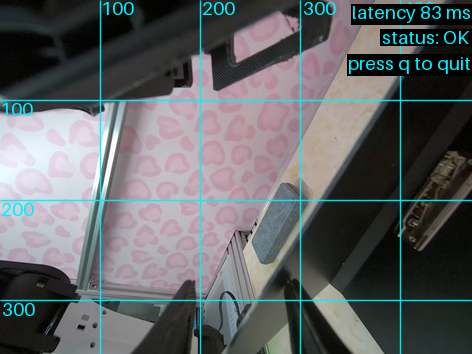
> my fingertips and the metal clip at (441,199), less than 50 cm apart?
Yes
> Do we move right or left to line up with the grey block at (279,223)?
Right
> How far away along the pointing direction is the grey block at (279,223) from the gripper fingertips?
24.8 cm
